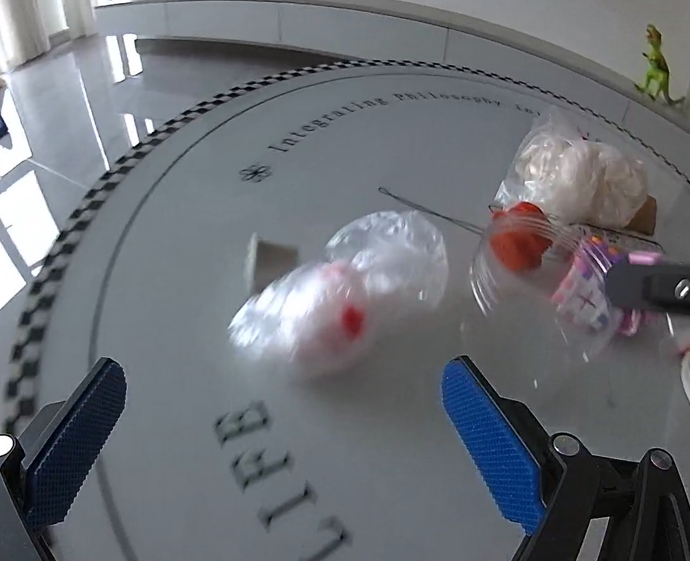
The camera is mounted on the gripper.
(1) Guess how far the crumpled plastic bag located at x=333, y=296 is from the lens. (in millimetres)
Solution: Approximately 157 millimetres.
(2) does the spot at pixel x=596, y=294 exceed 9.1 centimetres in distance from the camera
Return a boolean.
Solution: True
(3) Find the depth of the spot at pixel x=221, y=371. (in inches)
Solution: Approximately 6.9 inches.
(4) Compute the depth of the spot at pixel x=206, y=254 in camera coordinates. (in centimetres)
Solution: Approximately 22.5 centimetres.
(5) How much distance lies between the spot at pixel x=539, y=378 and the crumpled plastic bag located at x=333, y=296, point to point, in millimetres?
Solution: Approximately 125 millimetres.
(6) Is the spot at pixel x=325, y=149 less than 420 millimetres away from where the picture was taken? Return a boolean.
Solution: True
